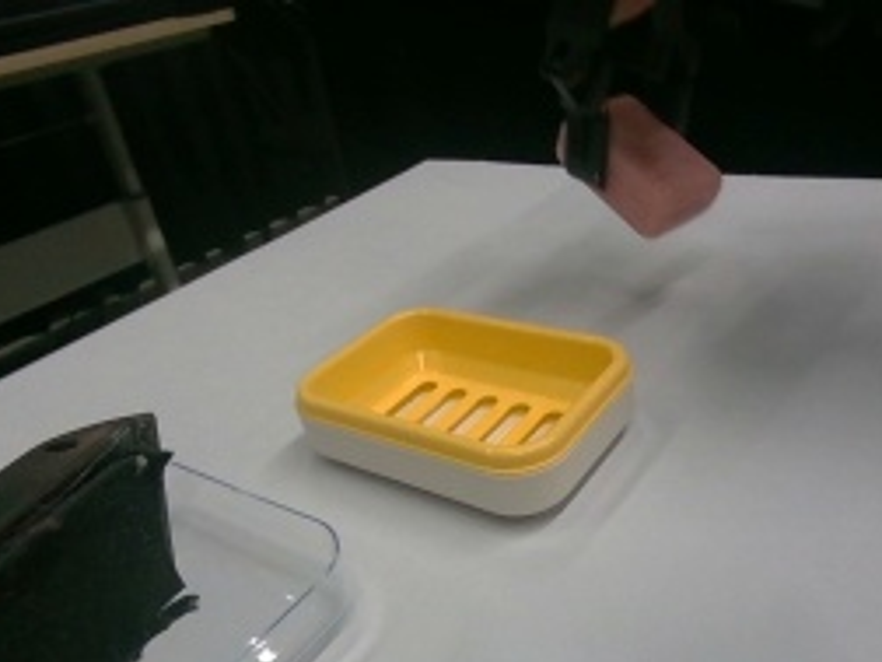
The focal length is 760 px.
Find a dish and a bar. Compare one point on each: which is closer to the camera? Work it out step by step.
Dish: pixel (568, 450), depth ≈ 28.2 cm
Bar: pixel (652, 169), depth ≈ 37.9 cm
Compare the depths: 28.2 < 37.9
Answer: dish
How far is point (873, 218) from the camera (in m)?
0.482
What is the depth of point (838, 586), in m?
0.244
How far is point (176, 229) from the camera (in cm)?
223.8
